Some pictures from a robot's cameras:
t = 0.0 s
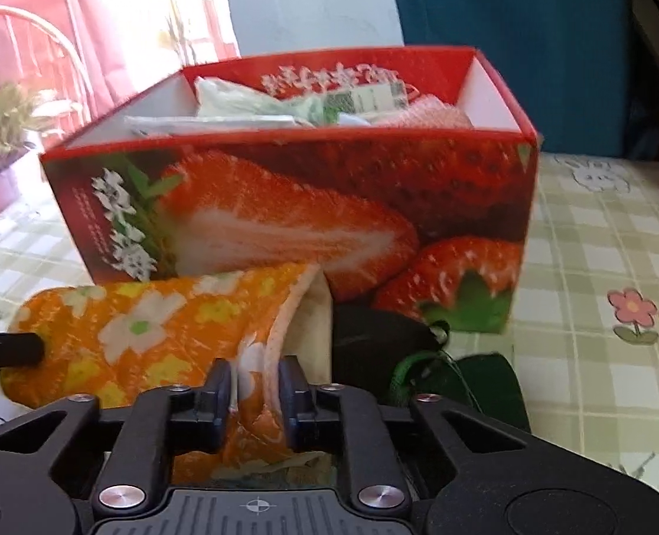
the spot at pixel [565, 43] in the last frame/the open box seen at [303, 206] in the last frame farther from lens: The spot at pixel [565, 43] in the last frame
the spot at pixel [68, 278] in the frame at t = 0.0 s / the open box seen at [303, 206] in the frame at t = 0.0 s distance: 25 cm
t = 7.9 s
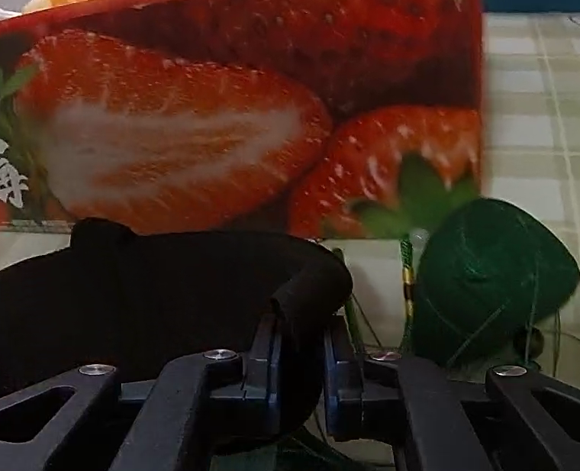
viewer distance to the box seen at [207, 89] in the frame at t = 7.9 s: 22 cm
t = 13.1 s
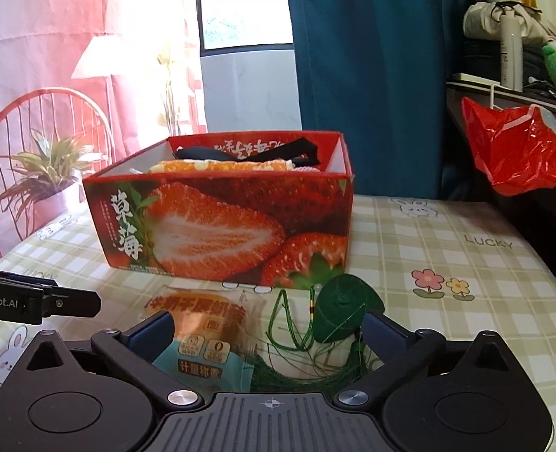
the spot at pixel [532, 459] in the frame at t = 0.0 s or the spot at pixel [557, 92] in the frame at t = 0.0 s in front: The spot at pixel [532, 459] in the frame at t = 0.0 s
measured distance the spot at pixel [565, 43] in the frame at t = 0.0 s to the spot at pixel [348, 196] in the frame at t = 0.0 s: 38 cm
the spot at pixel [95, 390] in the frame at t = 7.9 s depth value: 8 cm
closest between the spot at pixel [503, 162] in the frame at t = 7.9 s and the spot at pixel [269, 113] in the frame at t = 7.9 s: The spot at pixel [269, 113] in the frame at t = 7.9 s
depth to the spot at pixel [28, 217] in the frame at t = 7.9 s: 31 cm
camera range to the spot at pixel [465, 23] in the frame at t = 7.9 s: 18 cm
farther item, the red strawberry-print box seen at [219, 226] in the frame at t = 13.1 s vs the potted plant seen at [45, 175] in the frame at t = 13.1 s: The potted plant
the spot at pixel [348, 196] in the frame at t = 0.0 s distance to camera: 22 cm
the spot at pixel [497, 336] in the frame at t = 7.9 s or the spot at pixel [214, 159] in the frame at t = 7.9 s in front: The spot at pixel [497, 336] in the frame at t = 7.9 s
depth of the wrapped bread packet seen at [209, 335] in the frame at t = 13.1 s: 20 cm
